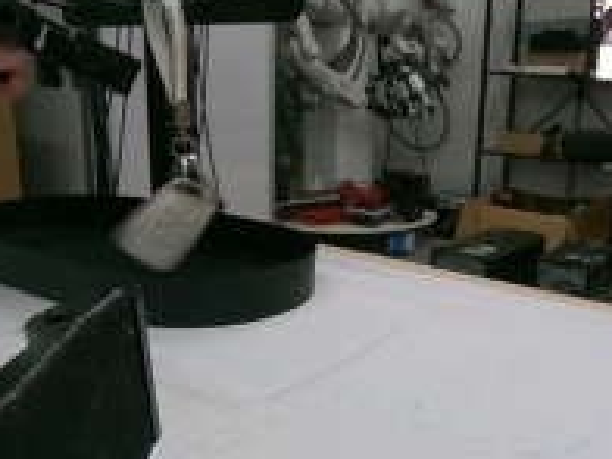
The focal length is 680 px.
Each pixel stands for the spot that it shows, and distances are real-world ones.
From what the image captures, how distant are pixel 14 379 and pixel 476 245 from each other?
1.766 meters

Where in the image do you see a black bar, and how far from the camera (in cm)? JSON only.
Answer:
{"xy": [210, 4], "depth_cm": 47.2}

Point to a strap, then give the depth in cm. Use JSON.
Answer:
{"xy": [167, 42], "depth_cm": 46.6}

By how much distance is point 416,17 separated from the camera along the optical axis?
3395 millimetres

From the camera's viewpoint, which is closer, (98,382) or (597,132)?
(98,382)

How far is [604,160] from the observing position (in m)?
2.884

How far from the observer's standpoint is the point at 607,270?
1.803 metres

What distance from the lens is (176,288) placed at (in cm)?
38.8

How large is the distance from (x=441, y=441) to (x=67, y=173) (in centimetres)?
230.3

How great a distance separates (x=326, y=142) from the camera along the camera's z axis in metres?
3.276

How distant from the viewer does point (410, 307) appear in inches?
16.75

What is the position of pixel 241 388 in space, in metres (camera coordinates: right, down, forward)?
(-0.029, 0.074, 0.316)

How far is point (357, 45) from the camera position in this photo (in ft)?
10.089

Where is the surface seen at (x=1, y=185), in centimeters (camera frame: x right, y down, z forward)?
(-83.4, -11.5, 202.9)

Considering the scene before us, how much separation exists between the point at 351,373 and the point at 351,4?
9.572 ft

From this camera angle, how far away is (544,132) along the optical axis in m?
3.113

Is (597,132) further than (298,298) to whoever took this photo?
Yes

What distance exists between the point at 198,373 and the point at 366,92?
2.926 m

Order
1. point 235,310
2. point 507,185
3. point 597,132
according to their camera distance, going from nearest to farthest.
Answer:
point 235,310 → point 597,132 → point 507,185
